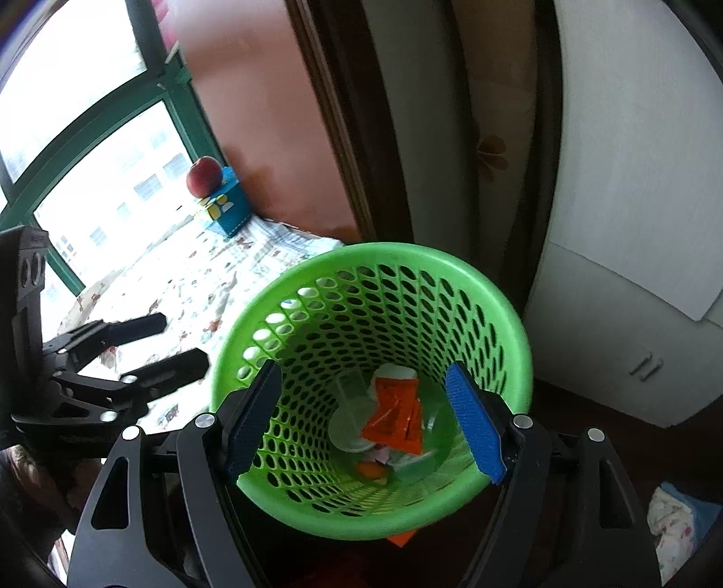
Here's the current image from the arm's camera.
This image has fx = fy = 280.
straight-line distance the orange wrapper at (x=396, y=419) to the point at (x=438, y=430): 3 inches
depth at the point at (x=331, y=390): 16 inches
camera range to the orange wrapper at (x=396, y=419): 13 inches
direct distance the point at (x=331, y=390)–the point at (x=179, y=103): 36 inches
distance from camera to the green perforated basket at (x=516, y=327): 8 inches
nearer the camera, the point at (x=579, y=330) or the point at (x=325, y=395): the point at (x=325, y=395)
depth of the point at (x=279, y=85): 9 inches
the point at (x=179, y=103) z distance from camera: 23 inches
